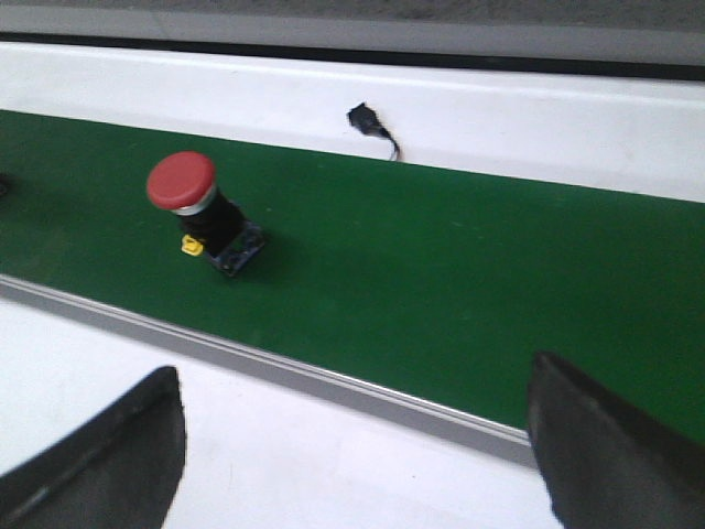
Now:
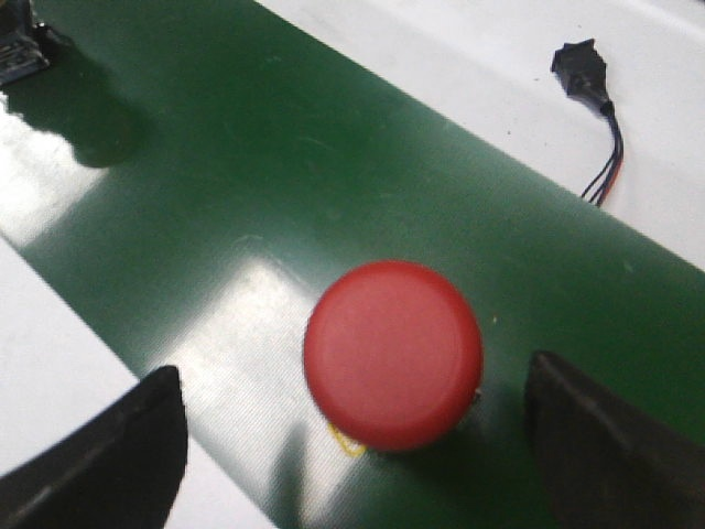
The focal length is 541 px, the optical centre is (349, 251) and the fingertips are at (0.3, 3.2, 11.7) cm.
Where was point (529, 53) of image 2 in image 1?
[336, 122]
